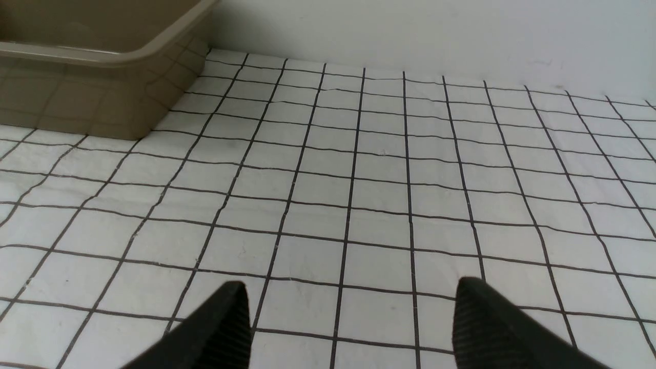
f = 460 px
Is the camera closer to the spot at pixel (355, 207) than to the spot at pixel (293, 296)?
no
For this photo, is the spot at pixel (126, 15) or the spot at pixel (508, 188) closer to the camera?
the spot at pixel (508, 188)
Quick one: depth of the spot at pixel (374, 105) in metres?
0.501 meters
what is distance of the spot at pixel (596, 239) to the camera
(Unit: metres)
0.355 meters
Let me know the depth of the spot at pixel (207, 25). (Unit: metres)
0.498 meters
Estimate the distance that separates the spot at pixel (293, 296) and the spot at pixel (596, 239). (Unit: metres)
0.234 meters
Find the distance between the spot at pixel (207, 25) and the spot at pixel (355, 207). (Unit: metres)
0.278 meters
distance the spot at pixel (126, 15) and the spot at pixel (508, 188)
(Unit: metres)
0.455 meters
